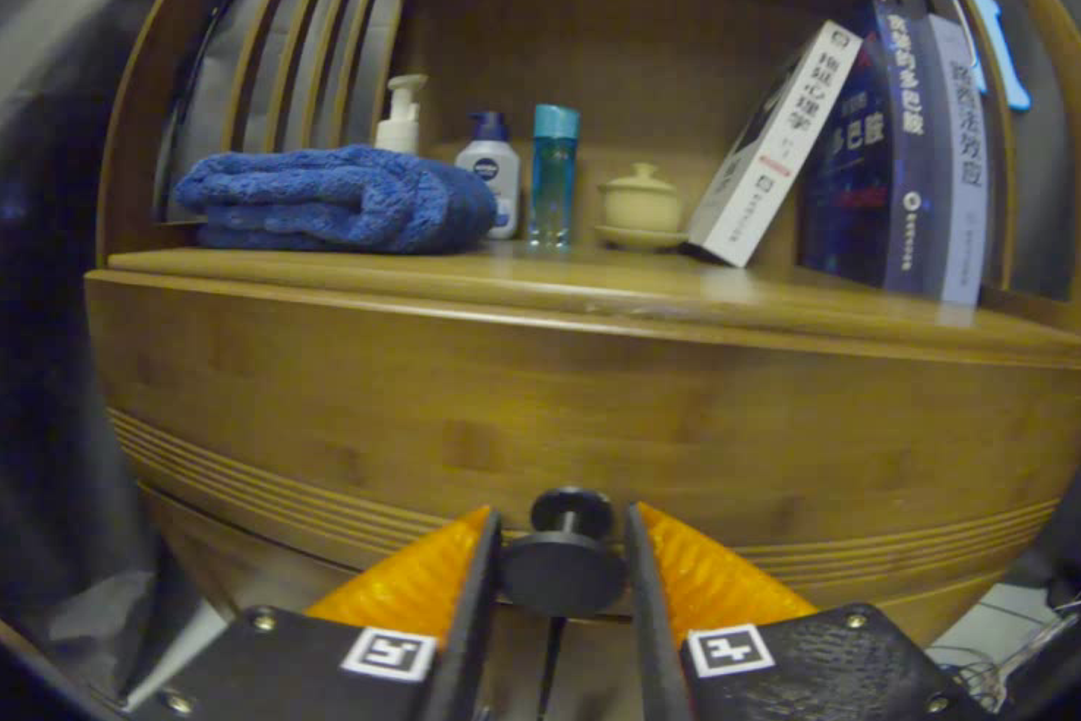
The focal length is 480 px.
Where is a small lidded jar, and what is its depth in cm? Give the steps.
Pixel: (640, 202)
Edge pixels: (600, 205), (682, 208)
Size in the image = sqrt((682 - 600)^2 + (208 - 205)^2) = 82 px
Actual size: about 6.7 cm
Distance = focal length * actual size / size in the image = 480 * 6.7 / 82 = 39.2 cm
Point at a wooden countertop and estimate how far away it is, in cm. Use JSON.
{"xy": [648, 290], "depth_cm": 14.9}
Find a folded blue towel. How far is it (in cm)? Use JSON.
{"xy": [340, 200], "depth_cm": 20.1}
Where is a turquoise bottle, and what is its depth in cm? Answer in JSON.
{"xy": [554, 173], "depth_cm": 38.8}
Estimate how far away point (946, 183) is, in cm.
22.8
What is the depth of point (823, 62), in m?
0.264
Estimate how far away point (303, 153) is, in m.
0.209
